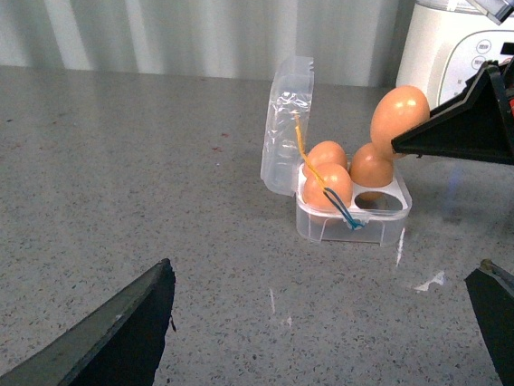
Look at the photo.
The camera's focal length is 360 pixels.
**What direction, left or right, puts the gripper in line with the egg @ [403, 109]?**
Right

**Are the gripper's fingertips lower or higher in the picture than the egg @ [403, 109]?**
Lower

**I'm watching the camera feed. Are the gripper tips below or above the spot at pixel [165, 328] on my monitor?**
Above

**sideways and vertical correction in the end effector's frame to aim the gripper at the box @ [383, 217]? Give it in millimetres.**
69mm to the right, 95mm down

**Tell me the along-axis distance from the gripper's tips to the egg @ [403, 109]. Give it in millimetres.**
Approximately 190mm

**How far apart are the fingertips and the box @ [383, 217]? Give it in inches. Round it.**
Approximately 8in

